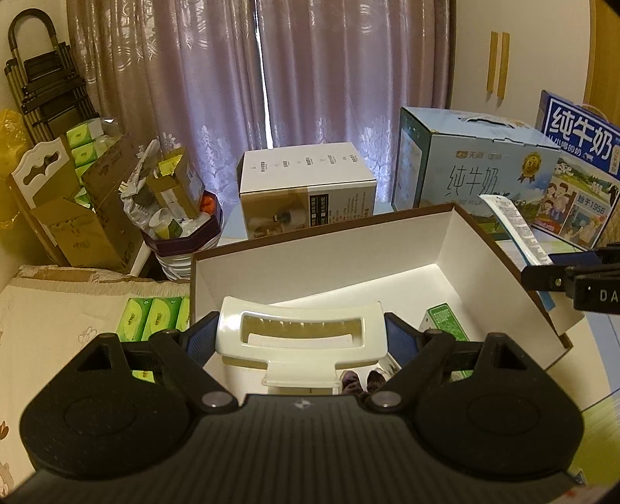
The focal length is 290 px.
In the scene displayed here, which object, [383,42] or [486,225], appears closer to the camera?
[486,225]

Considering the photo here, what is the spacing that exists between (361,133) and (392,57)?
0.406 metres

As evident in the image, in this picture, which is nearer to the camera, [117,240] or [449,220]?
[449,220]

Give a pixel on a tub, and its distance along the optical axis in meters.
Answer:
(182, 240), 0.883 meters

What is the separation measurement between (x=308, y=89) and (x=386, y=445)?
1.352 m

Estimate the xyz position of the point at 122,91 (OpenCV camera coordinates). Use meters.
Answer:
(-0.934, -0.804, 1.104)

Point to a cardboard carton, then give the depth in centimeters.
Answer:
(74, 229), 74.6 centimeters

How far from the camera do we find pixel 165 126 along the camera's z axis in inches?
48.74

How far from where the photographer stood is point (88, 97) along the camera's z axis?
1.137 metres

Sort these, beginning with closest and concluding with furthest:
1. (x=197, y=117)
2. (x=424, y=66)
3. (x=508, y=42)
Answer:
1. (x=508, y=42)
2. (x=424, y=66)
3. (x=197, y=117)

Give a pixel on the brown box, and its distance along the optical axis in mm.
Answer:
(388, 248), 376 mm

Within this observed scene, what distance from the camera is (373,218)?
336mm

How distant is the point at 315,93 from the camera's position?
1176 millimetres

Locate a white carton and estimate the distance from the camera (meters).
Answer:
[306,186], 0.364 meters

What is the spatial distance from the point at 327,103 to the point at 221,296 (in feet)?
3.734

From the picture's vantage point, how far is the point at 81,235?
769 mm

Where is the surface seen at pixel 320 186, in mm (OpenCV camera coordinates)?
(20, -80, 365)

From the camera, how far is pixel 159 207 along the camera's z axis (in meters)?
0.894

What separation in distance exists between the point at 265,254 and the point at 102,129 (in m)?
1.069

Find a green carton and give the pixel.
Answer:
(446, 326)

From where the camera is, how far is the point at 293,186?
14.30 inches

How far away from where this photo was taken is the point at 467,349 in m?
0.085
